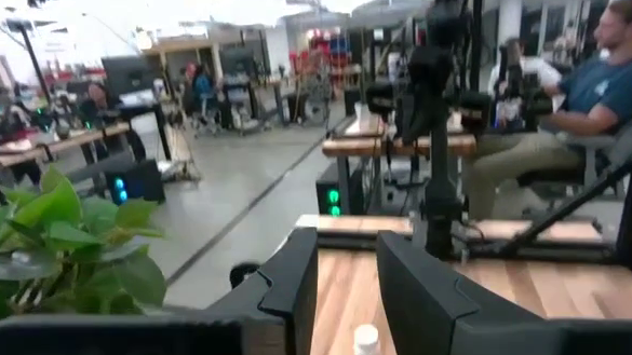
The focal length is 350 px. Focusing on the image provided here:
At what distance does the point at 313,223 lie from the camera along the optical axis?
1.004 meters

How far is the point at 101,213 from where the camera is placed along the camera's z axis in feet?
0.779

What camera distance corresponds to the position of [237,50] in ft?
19.564

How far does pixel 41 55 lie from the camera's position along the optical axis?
12.705ft

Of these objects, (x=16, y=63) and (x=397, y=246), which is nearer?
(x=397, y=246)

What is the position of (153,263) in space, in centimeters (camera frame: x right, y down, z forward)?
(-9.6, 5.1, 20.6)

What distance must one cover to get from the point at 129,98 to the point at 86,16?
1160mm

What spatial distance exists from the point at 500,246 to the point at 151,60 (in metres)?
4.334

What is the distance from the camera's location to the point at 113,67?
12.464 ft

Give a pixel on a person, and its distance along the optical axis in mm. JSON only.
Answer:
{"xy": [588, 87], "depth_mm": 1831}

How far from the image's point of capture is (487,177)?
2011 mm

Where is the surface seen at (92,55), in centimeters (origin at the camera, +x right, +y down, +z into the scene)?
(-269.0, -146.8, 424.8)

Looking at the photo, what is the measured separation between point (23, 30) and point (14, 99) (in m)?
0.877

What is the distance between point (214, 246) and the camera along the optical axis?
2818 millimetres

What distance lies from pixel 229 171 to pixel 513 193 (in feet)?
11.610

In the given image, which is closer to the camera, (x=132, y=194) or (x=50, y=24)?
(x=132, y=194)

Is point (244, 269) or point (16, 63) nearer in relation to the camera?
point (244, 269)

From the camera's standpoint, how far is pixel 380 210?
279.3 centimetres
